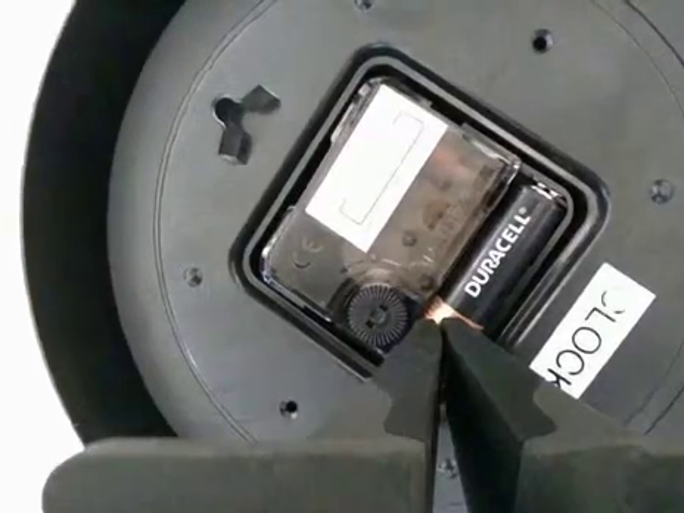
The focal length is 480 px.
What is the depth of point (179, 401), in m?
0.123
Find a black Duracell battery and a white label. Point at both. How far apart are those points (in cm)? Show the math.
Black Duracell battery: pixel (481, 285), depth ≈ 10.9 cm
White label: pixel (609, 308), depth ≈ 11.1 cm
Offset in the image plane ≈ 3.1 cm
Depth offset = 11.1 - 10.9 = 0.2 cm
Total distance = sqrt(offset in the image plane^2 + depth offset^2) = sqrt(3.1^2 + 0.2^2) = 3.1 cm
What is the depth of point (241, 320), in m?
0.119
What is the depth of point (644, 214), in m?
0.109
